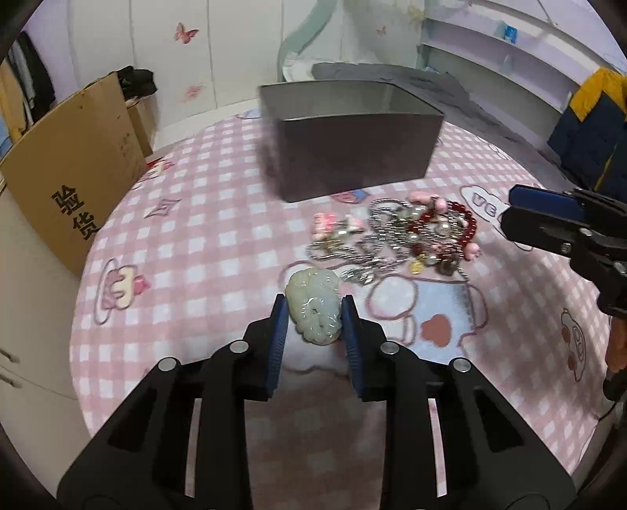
(1) Camera-wise, the point at column 131, row 251 or the point at column 347, row 418, which is closer?
Options: the point at column 131, row 251 | the point at column 347, row 418
Solution: the point at column 347, row 418
(2) Judging from the image, how far is the point at column 311, row 441 from the point at column 399, row 71?
Options: 589 cm | 153 cm | 300 cm | 78 cm
Solution: 153 cm
(3) How far does the point at column 310, row 79 lie from the point of view of this shot?
Options: 105 cm | 161 cm
Solution: 105 cm
(4) What's the distance from my viewpoint to the point at column 399, row 71?
Options: 52 cm | 26 cm | 12 cm | 107 cm
Solution: 107 cm
(5) Depth reading at the point at column 481, row 75?
Options: 65 cm | 105 cm
Solution: 105 cm
(6) Report the depth value at the point at column 311, row 441.
Options: 8 cm | 6 cm | 4 cm
Solution: 8 cm
